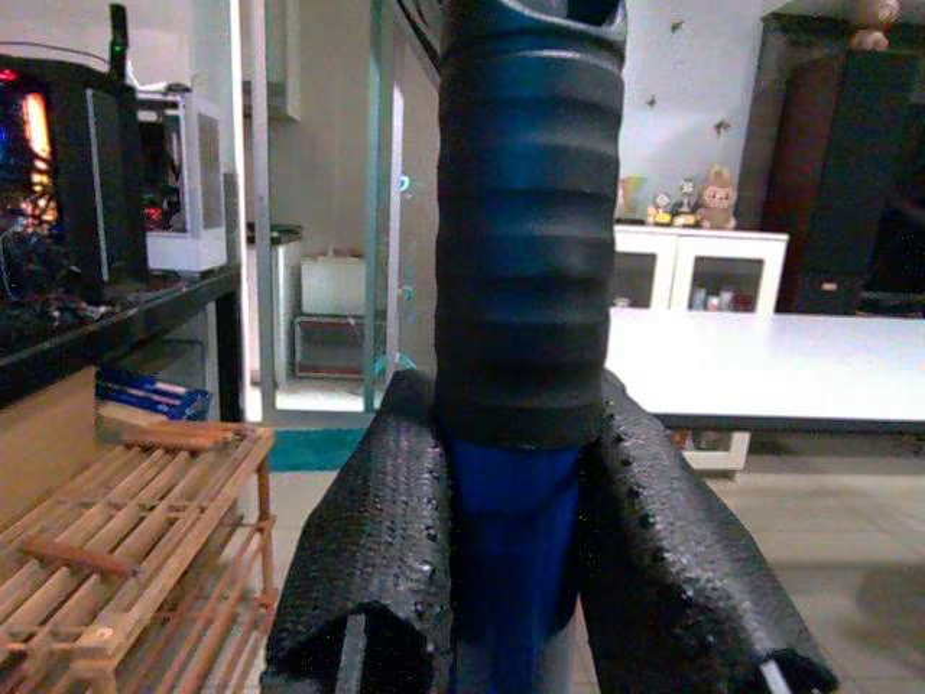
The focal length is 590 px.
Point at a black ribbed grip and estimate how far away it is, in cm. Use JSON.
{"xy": [531, 86], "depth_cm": 6.3}
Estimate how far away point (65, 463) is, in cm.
96.7
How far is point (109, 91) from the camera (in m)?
1.011
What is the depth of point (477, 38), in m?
0.064
